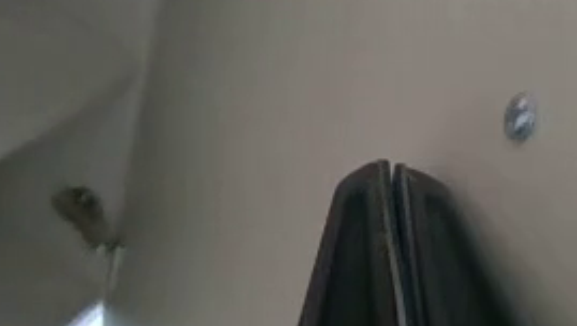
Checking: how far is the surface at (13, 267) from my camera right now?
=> around 27.9 inches
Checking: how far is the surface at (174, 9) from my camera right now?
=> around 18.5 inches
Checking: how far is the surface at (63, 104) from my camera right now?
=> around 19.1 inches
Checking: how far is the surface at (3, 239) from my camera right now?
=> around 28.4 inches
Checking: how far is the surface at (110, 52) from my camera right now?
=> around 21.3 inches
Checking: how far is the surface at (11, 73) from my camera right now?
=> around 19.4 inches
